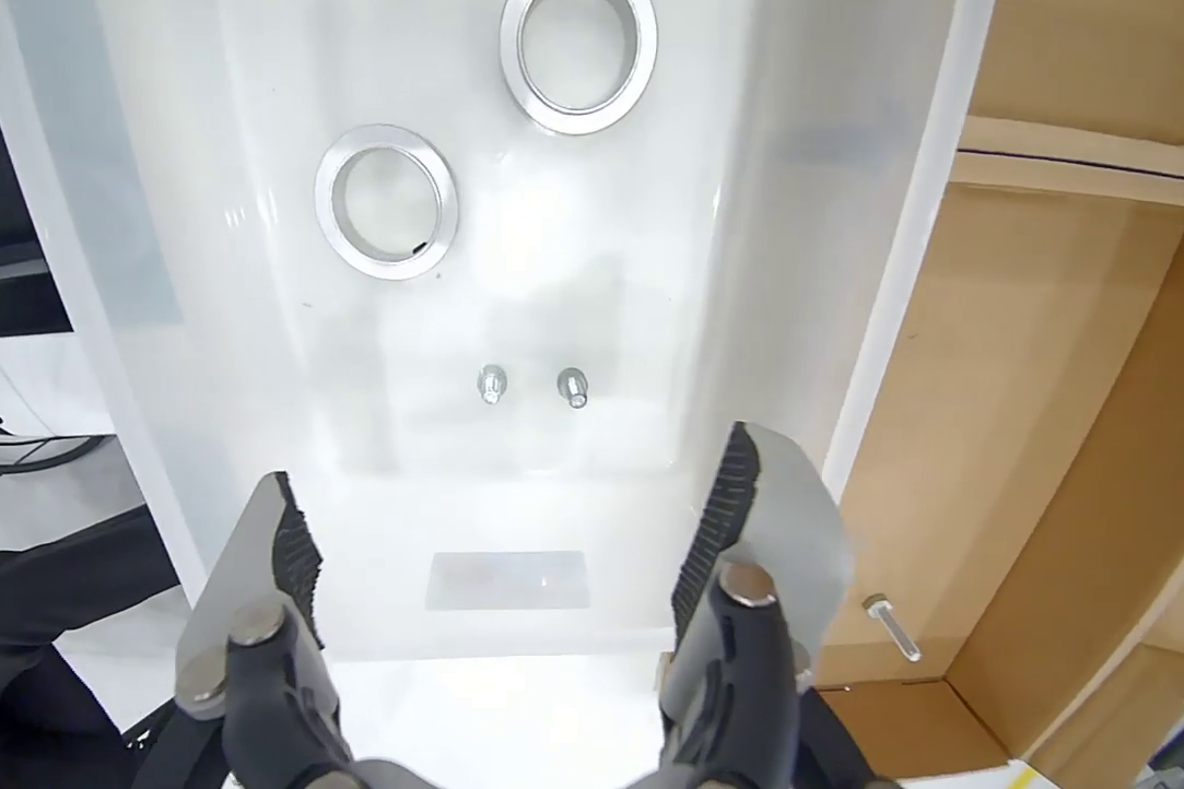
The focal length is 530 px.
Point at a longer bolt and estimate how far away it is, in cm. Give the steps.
Pixel: (892, 627)
Edges: (869, 595), (920, 659)
Size in the image = √((920 − 869)² + (659 − 595)²) = 82 px
True size ≈ 4.3 cm
Distance from the camera = focal length × true size ÷ size in the image = 530 × 4.3 ÷ 82 = 27.8 cm
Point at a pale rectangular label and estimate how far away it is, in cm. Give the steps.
Pixel: (511, 581)
Edges: (427, 582), (586, 580)
Size in the image = √((586 − 427)² + (582 − 580)²) = 159 px
True size ≈ 6.0 cm
Distance from the camera = focal length × true size ÷ size in the image = 530 × 6.0 ÷ 159 = 20.0 cm
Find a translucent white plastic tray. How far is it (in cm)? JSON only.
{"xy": [822, 177], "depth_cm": 14.5}
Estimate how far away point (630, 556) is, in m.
0.211
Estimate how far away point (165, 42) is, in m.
0.164
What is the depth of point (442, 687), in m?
0.340
